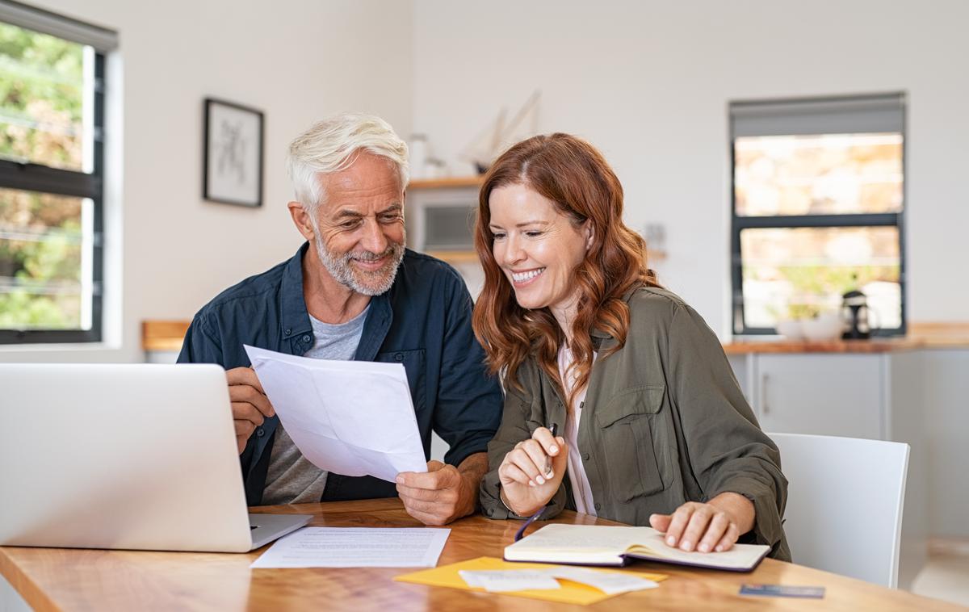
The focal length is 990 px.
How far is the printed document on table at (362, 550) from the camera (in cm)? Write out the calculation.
Edges: (268, 547), (444, 547)
True span ~ 22.5 cm
Span in the image = 444 - 268 = 176 px
Depth = focal length * true span / span in the image = 990 * 22.5 / 176 = 126.6 cm
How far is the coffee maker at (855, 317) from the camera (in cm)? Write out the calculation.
Edges: (854, 289), (856, 339)
True span ~ 21.9 cm
Span in the image = sqrt((856 - 854)**2 + (339 - 289)**2) = 50 px
Depth = focal length * true span / span in the image = 990 * 21.9 / 50 = 433.6 cm
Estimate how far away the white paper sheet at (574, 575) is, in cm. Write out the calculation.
Edges: (460, 578), (656, 581)
True span ~ 21.6 cm
Span in the image = sqrt((656 - 460)**2 + (581 - 578)**2) = 196 px
Depth = focal length * true span / span in the image = 990 * 21.6 / 196 = 109.1 cm
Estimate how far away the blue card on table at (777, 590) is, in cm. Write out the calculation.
Edges: (739, 589), (824, 593)
True span ~ 9.0 cm
Span in the image = sqrt((824 - 739)**2 + (593 - 589)**2) = 85 px
Depth = focal length * true span / span in the image = 990 * 9.0 / 85 = 104.8 cm
